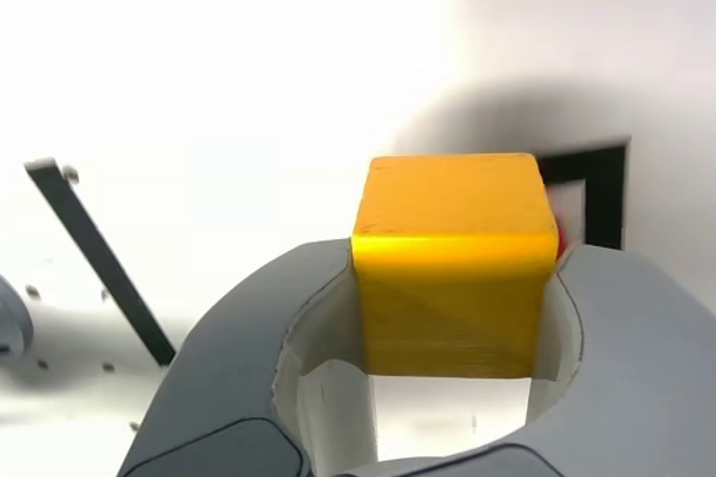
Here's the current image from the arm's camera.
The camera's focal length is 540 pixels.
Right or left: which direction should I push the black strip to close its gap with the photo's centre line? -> Right.
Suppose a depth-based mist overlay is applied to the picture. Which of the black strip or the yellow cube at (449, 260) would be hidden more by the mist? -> The black strip.
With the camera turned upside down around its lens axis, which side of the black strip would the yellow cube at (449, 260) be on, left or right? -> Left.
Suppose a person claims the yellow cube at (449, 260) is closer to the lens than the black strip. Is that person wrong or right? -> Right.
